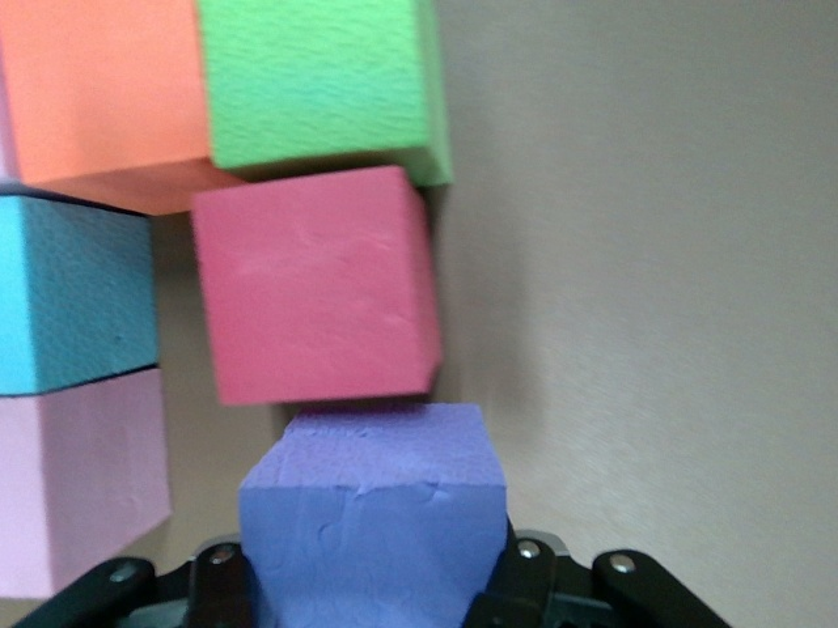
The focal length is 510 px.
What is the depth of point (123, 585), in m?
0.101
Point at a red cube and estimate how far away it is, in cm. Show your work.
Position in the image: (313, 280)
Opposite edges: (303, 175), (333, 400)
Span in the image = sqrt((333 - 303)**2 + (400 - 175)**2) = 227 px
Real span ~ 5.9 cm
Depth = focal length * real span / span in the image = 510 * 5.9 / 227 = 13.3 cm
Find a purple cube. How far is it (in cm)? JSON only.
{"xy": [375, 523], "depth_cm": 10.6}
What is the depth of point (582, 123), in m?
0.181
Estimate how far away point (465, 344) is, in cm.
19.1
